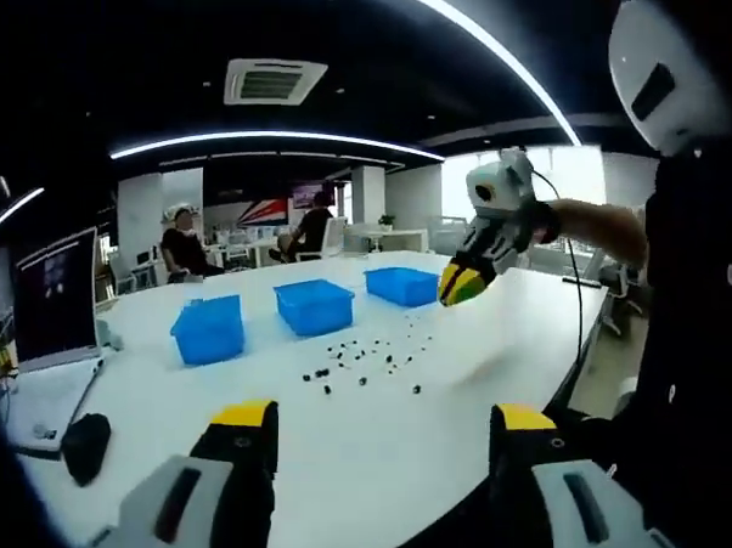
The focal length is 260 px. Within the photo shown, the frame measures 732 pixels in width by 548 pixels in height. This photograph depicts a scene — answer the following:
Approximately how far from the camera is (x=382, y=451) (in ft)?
0.572

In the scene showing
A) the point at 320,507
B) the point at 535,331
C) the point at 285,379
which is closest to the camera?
the point at 320,507

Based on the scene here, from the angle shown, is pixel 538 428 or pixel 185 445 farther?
pixel 185 445

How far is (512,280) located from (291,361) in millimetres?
731

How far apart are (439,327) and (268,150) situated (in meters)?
5.082

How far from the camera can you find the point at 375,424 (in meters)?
0.207

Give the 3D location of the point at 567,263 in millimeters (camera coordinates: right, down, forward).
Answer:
(1579, -117, 1562)

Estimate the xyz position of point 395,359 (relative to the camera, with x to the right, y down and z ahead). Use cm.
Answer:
(3.9, 11.3, 32.6)

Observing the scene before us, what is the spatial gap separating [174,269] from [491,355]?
8.853 ft

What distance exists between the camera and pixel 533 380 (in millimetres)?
239

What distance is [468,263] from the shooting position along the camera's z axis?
0.936 ft

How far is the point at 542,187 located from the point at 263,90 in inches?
181.52

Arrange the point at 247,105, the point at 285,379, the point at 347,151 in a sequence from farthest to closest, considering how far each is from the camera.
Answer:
the point at 347,151, the point at 247,105, the point at 285,379

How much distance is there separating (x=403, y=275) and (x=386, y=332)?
0.964ft

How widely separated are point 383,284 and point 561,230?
402mm

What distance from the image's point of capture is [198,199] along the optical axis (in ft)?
10.841

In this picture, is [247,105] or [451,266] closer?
[451,266]

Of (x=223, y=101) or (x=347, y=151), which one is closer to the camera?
(x=223, y=101)

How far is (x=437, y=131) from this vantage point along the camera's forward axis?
3882 mm

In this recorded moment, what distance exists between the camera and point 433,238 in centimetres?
238.5

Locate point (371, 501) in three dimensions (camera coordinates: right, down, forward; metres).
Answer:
(0.002, 0.156, 0.125)

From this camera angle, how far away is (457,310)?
0.499 metres

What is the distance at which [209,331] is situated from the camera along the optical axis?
31.8cm
